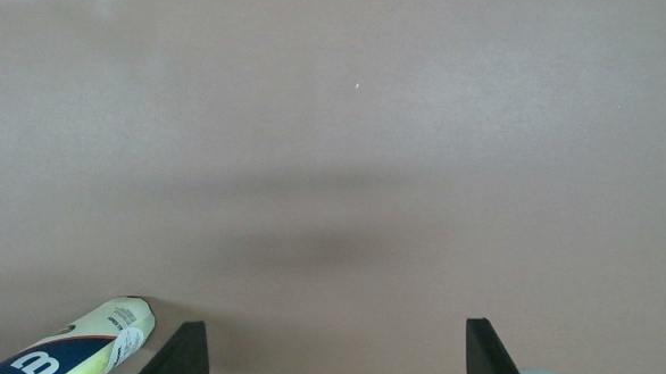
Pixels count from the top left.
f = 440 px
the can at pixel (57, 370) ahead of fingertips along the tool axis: 9.5 in
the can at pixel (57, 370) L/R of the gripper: left
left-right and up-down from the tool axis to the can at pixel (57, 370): left by 11.2 in, down by 6.5 in
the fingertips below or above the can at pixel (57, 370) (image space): above
